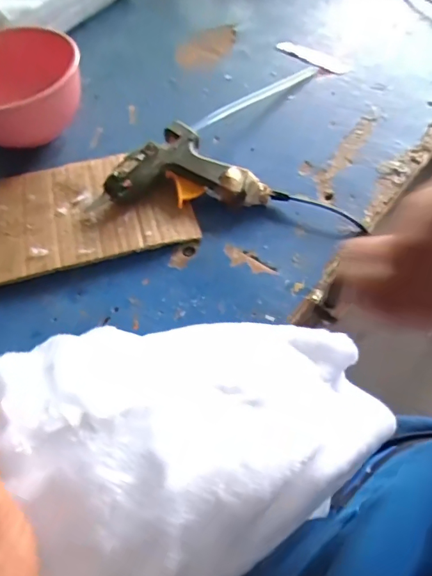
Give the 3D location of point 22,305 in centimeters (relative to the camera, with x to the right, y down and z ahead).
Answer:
(-17.2, 1.5, 39.1)

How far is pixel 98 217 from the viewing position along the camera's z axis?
43.1cm

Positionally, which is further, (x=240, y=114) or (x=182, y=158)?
(x=240, y=114)

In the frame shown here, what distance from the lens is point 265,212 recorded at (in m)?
0.436

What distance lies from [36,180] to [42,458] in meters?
0.369

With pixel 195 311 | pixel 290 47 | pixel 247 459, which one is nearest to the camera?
pixel 247 459

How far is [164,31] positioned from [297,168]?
30.9cm

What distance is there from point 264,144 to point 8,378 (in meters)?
0.384

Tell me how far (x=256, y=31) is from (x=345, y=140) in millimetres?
245

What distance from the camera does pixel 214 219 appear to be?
1.409 feet

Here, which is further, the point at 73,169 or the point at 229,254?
the point at 73,169

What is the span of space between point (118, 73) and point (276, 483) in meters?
0.548

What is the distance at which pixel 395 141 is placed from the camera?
18.99 inches

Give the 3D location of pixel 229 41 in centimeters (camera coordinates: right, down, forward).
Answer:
(1.7, -32.1, 60.0)

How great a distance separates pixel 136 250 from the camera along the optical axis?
0.409 metres

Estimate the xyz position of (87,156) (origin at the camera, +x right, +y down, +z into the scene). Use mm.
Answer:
(-146, -149, 509)

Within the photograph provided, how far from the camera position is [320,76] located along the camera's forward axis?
1.815ft

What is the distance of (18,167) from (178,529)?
0.440 m

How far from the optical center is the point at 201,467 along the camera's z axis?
7.59 inches

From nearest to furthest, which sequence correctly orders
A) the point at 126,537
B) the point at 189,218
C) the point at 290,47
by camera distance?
the point at 126,537, the point at 189,218, the point at 290,47

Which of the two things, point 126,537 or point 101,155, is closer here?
point 126,537

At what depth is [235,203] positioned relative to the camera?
0.435 metres

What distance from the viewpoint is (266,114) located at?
0.511 m
